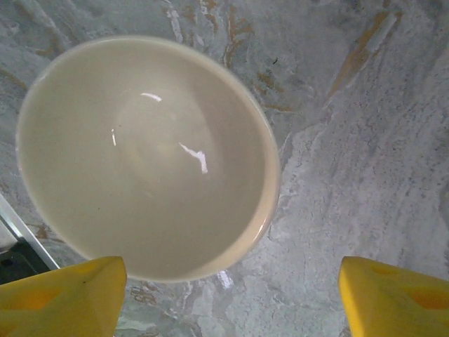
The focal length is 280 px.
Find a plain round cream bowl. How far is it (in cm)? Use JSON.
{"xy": [147, 149], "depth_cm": 16.6}
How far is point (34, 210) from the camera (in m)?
0.205
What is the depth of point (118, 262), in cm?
8.8
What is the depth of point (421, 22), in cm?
14.1
